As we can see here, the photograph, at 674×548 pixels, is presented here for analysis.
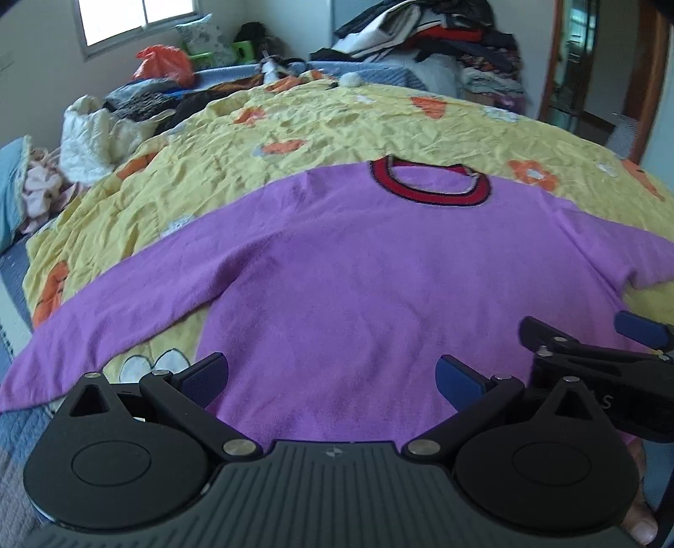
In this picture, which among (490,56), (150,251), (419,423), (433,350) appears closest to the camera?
(419,423)

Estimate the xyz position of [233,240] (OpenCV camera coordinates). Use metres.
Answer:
(-0.116, -0.048, 0.348)

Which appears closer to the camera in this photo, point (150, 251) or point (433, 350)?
point (433, 350)

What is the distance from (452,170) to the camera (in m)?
0.42

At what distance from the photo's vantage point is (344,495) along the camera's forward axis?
47 millimetres

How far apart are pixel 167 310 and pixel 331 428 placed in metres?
0.20

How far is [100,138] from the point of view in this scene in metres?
0.53

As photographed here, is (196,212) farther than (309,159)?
No

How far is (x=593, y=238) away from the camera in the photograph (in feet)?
0.94

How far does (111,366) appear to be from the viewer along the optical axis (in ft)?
0.83

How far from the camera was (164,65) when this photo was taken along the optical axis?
1.09m

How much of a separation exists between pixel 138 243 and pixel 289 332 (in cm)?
25.9

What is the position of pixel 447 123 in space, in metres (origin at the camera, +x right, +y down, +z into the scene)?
(0.235, -0.325, 0.560)

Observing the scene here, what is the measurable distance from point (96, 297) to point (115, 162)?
1.630 feet

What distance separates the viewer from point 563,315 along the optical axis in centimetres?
25.3

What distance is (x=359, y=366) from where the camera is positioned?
0.24 metres

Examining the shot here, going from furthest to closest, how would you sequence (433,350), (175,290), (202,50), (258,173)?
(202,50) > (258,173) > (175,290) > (433,350)

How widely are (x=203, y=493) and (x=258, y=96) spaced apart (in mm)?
831

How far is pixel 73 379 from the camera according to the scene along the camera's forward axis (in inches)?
9.49

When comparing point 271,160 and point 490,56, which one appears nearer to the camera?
point 271,160

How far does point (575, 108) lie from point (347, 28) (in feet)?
9.93

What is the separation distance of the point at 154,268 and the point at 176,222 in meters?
0.09

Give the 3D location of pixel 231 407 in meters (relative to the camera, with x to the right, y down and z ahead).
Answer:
(-0.080, 0.099, 0.224)
